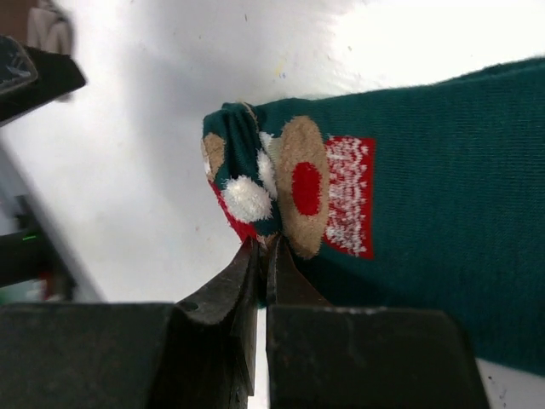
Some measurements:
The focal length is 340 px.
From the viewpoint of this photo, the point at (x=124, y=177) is 26cm away.
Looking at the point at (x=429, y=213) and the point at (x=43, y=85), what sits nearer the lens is the point at (x=429, y=213).
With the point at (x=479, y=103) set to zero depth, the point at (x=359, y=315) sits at -6cm.
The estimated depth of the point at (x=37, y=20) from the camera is 29cm.
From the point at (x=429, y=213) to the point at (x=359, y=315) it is 8cm.
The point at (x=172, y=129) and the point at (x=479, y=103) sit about 17cm from each other.
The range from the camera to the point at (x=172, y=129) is 21cm.
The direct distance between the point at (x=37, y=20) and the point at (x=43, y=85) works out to 19cm.
